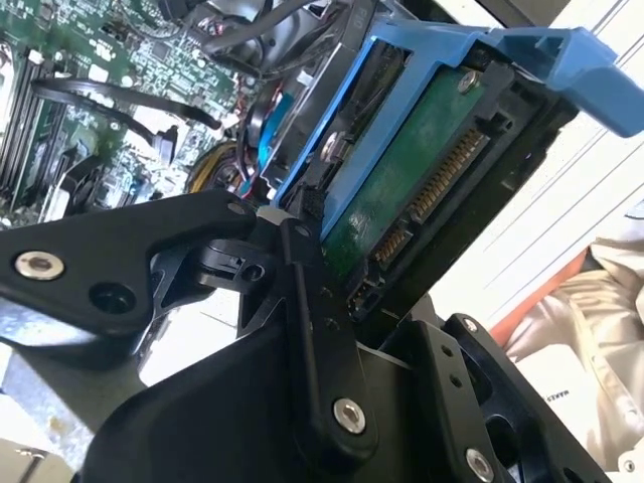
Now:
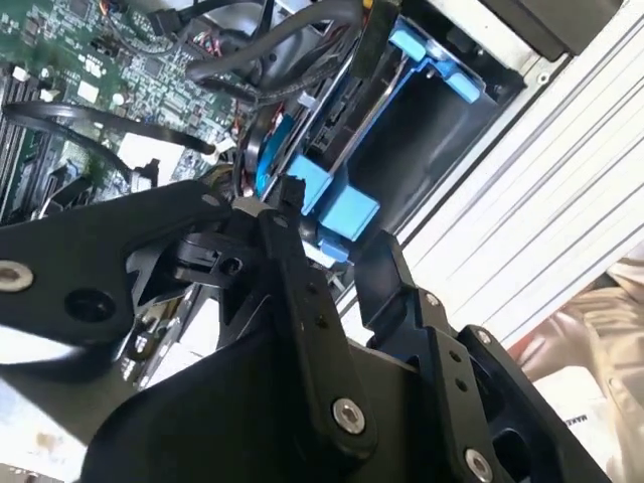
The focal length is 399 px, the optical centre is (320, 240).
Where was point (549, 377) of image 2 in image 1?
[535, 355]
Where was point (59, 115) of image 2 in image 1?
[80, 90]
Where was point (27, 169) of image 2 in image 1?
[41, 148]
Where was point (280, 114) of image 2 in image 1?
[279, 93]
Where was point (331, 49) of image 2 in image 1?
[328, 31]
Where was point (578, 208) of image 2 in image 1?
[558, 187]
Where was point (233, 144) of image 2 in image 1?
[237, 121]
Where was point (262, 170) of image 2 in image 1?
[263, 143]
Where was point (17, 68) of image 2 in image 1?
[33, 52]
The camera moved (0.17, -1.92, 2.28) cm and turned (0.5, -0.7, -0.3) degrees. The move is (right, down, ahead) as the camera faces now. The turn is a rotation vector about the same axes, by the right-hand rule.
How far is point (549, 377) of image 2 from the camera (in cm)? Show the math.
In image 1: (535, 355)
Lens distortion: small
Corrected for the turn = (535, 355) rotated by (-0.5, 0.7, 0.3) degrees = (541, 361)
Disparity in y = 361 − 377 = -16 px
Pixels from centre = 361 − 240 = 121 px
Depth = (focal length × move down − pixels from centre × move ahead) ÷ disparity = (399 × (-1.92) − 121 × 2.28) ÷ (-16) = (-766.08 − 275.88) ÷ (-16) = -1041.96 ÷ (-16) = 65.1 cm
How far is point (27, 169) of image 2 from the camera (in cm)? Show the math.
In image 1: (41, 148)
Lens distortion: small
Corrected for the turn = (41, 148) rotated by (-0.5, 0.7, 0.3) degrees = (49, 151)
Disparity in x = 49 − 27 = 22 px
Pixels from centre = 49 − 320 = -271 px
Depth = (focal length × move right − pixels from centre × move ahead) ÷ disparity = (399 × 0.17 − (-271) × 2.28) ÷ 22 = (67.83 − (-617.88)) ÷ 22 = 685.71 ÷ 22 = 31.2 cm
